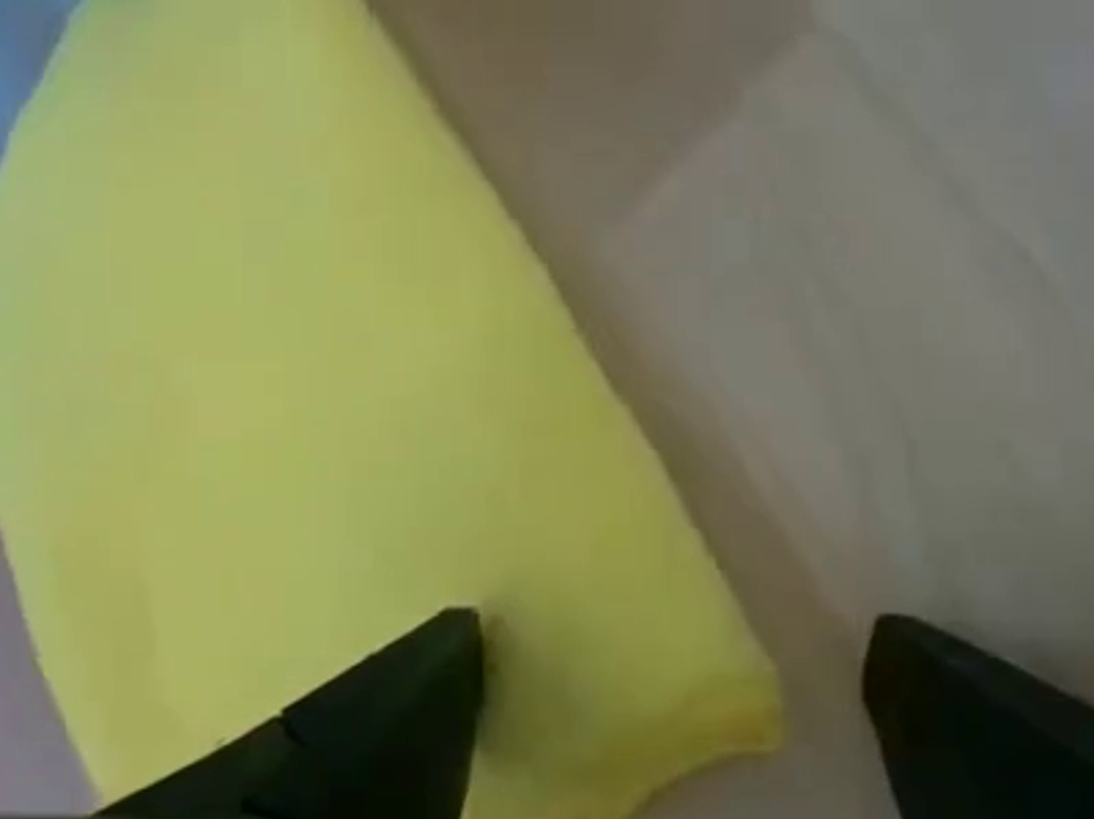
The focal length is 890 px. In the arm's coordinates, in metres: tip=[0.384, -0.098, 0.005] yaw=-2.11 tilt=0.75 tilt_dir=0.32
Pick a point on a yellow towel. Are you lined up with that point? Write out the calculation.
Yellow towel: pixel (322, 469)
Going straight down, the gripper lands at: (708, 654)
Error right in the image ~ -0.071 m
Error up in the image ~ 0.030 m
Image right, in the arm's axes = (cos(yaw), sin(yaw)) = (cos(-2.11), sin(-2.11)) = (-0.513, -0.858)
Image up, in the arm's axes = (-sin(yaw), cos(yaw)) = (0.858, -0.513)
Move = error right * image right + error up * image up = -0.071 * (-0.513, -0.858) + 0.030 * (0.858, -0.513) = (0.062, 0.046) m
New position = tip + move = (0.384, -0.098) + (0.062, 0.046) = (0.446, -0.052) m
Length of the move = sqrt(0.062**2 + 0.046**2) = 0.077 m
Lined up (within 0.02 m)? 0.077 >= 0.02, so no
